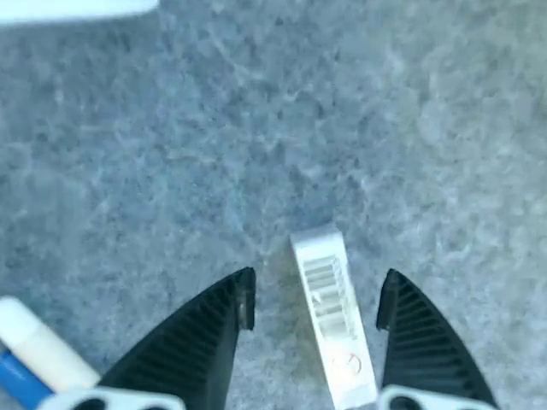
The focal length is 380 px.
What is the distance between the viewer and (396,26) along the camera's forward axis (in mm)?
122

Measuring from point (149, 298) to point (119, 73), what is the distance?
0.247 ft

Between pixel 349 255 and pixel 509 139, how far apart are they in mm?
66

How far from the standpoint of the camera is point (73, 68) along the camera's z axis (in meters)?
0.12

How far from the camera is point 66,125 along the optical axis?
0.404ft

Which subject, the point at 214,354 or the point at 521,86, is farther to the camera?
the point at 521,86

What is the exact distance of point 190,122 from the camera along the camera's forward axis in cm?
12.4

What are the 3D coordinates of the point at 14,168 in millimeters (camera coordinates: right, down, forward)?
(-87, -12, 125)

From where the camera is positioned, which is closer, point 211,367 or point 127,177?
point 211,367

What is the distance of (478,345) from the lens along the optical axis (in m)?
0.14

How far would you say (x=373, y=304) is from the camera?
0.453ft

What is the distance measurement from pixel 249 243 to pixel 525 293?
0.10 metres

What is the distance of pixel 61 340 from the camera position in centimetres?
13.4

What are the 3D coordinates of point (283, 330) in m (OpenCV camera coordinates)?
(0.000, 0.045, 0.139)

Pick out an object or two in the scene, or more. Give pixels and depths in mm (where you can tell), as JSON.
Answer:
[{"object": "pouch", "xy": [77, 8]}, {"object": "small white ribbed block", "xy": [329, 317], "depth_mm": 123}]

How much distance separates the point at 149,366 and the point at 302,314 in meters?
0.07

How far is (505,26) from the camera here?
12.4 centimetres
